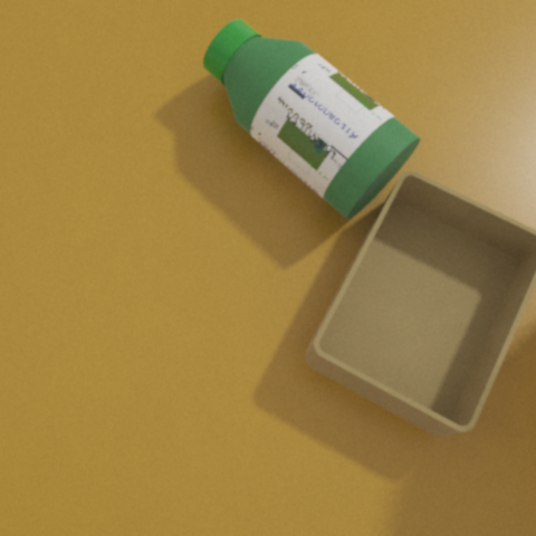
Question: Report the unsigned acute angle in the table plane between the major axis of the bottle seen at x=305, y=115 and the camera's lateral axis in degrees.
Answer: approx. 44°

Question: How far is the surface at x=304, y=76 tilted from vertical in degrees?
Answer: approx. 88°

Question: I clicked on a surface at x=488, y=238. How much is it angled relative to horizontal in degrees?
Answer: approx. 89°

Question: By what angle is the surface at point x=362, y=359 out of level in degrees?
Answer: approx. 0°

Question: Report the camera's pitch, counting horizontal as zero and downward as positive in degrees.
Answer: approx. 72°

